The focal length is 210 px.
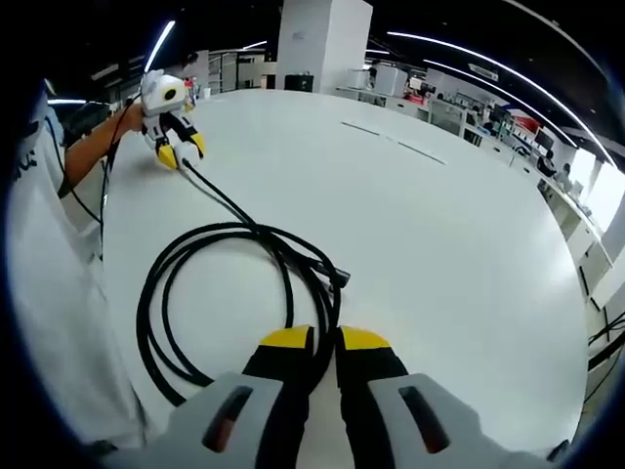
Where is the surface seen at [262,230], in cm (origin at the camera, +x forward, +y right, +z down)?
(17.0, -5.2, -0.7)

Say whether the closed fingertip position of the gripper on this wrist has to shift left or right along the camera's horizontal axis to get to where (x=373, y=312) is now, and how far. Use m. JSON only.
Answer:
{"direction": "right", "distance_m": 0.024}

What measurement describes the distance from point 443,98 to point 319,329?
7546 millimetres

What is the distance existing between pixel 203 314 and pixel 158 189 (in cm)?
22.5

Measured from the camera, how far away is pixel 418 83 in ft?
15.942

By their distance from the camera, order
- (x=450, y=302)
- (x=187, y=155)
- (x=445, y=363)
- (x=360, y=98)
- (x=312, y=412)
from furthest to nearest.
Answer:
(x=360, y=98)
(x=187, y=155)
(x=450, y=302)
(x=445, y=363)
(x=312, y=412)

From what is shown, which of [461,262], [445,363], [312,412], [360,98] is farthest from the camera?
[360,98]

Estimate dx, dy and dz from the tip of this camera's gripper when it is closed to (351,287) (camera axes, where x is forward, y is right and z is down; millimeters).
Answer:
(21, 9, -19)

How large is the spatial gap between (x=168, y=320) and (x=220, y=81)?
24.573 feet

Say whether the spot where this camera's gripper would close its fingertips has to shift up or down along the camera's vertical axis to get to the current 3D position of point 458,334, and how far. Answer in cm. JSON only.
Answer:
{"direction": "down", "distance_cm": 1.9}

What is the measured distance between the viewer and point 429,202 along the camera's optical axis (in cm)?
24.8

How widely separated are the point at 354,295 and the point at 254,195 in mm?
153

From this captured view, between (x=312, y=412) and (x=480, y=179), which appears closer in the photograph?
(x=312, y=412)

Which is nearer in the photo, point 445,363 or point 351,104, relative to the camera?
point 445,363

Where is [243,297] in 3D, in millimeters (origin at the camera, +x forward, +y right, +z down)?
(134, -57, 42)

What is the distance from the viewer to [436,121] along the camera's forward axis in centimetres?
164.4

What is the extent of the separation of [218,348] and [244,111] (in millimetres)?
725

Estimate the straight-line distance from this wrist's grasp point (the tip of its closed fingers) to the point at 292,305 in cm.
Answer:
3.4

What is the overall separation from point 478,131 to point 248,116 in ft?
7.696

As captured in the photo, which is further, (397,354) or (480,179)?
(480,179)

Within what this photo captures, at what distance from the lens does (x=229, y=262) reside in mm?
153

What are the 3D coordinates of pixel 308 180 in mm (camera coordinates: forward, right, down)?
(252, -20, -73)

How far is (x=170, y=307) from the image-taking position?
0.382 feet

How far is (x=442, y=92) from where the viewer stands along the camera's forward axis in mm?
4572

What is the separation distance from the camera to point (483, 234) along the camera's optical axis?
21.5 centimetres

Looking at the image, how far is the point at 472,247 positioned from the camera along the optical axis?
0.194m

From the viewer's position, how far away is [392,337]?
12.3 cm
